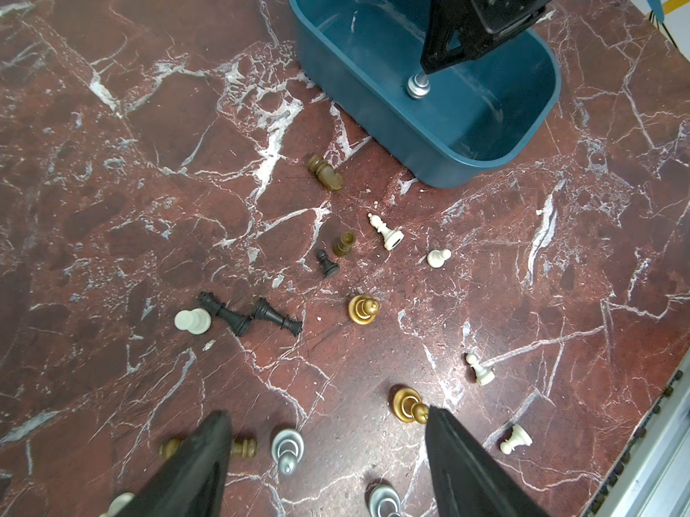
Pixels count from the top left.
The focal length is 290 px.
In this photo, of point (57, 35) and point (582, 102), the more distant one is point (582, 102).
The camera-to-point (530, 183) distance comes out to 330mm.
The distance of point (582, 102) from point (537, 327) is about 276mm.
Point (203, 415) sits 220mm from the camera.
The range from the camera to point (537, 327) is 294mm.
